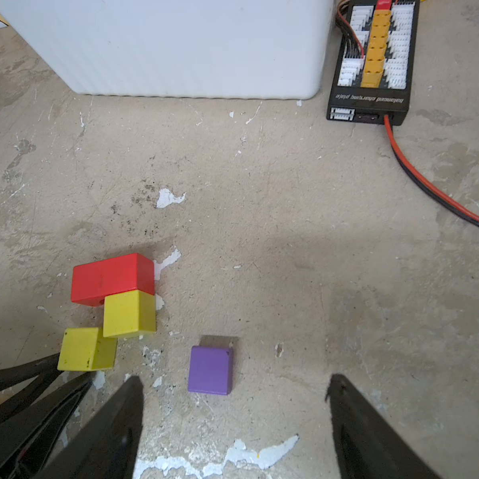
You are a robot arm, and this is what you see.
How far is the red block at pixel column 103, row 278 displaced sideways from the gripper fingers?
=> 4.2 inches left
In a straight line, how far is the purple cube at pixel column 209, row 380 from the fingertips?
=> ~4.4 inches
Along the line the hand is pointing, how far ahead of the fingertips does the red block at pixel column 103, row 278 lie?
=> ~4.9 inches
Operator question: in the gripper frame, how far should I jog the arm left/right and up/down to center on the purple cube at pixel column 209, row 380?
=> 0.6 inches left, then 3.4 inches down
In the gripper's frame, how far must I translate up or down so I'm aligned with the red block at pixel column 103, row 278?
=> 1.6 inches down
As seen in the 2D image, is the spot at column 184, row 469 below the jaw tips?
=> yes
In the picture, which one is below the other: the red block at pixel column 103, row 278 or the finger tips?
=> the finger tips
